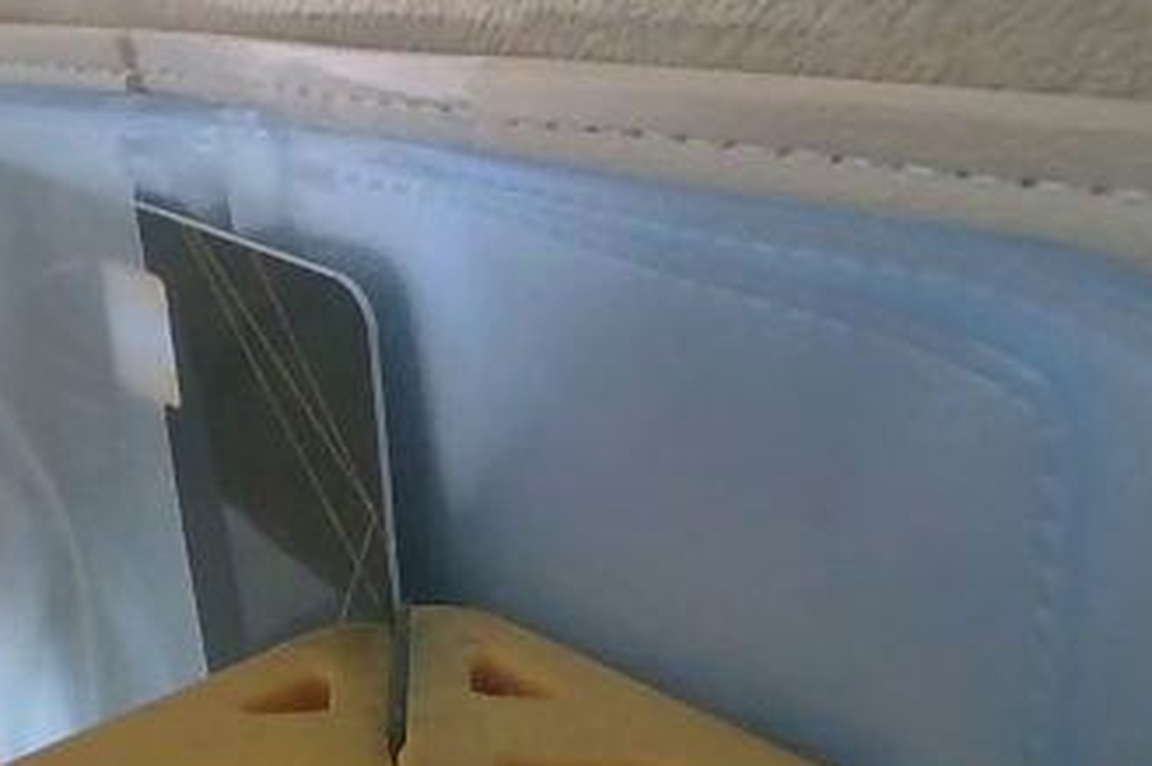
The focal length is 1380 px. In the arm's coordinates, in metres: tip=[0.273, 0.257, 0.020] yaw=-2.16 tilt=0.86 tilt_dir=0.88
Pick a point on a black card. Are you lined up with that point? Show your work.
Black card: pixel (285, 407)
Where the gripper would land if lowered vertically: (510, 621)
Offset right in the image ≈ -0.015 m
Offset up in the image ≈ 0.014 m
Image right, in the arm's axes = (cos(yaw), sin(yaw)) = (cos(-2.16), sin(-2.16)) = (-0.556, -0.831)
Image up, in the arm's axes = (-sin(yaw), cos(yaw)) = (0.831, -0.556)
Move = offset right × image right + offset up × image up = -0.015 × (-0.556, -0.831) + 0.014 × (0.831, -0.556) = (0.020, 0.005) m
New position = tip + move = (0.273, 0.257) + (0.020, 0.005) = (0.293, 0.262) m
Distance to move = √(0.020² + 0.005²) = 0.021 m
Lined up (within 0.02 m)? 0.021 ≥ 0.02, so no
